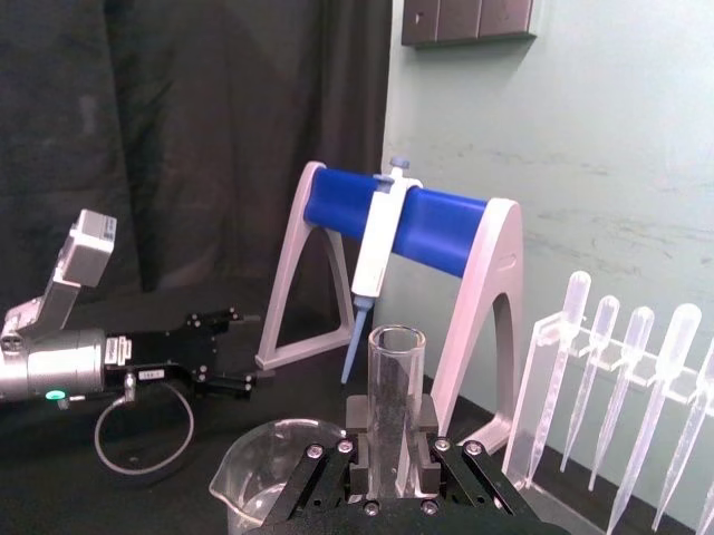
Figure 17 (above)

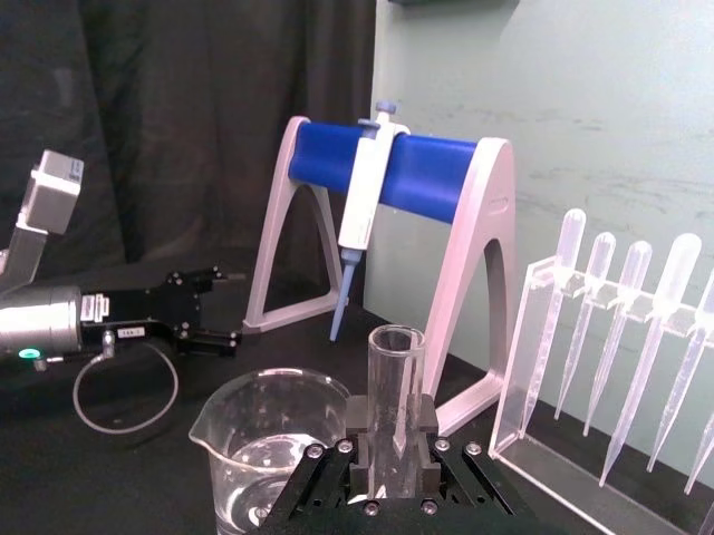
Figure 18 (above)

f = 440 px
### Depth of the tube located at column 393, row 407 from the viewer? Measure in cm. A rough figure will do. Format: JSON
{"answer_cm": 14}

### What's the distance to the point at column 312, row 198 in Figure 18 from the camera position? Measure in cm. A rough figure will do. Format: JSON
{"answer_cm": 59}

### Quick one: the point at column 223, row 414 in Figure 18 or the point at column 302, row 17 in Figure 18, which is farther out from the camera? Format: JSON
{"answer": "point at column 302, row 17 in Figure 18"}

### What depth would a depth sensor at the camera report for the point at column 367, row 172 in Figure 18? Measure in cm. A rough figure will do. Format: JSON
{"answer_cm": 41}

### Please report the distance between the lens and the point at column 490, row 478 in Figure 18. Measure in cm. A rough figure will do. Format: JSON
{"answer_cm": 12}

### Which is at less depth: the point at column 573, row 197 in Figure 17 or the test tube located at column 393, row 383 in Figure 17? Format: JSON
{"answer": "test tube located at column 393, row 383 in Figure 17"}

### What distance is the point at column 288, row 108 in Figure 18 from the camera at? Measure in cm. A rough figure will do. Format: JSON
{"answer_cm": 86}

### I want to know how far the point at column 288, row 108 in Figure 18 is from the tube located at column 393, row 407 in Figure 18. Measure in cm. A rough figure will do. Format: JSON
{"answer_cm": 82}

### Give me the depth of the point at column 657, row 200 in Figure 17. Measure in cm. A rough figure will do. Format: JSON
{"answer_cm": 62}

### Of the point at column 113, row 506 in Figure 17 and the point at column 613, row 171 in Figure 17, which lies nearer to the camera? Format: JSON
{"answer": "point at column 113, row 506 in Figure 17"}

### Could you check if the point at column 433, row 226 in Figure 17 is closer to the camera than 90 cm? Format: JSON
{"answer": true}

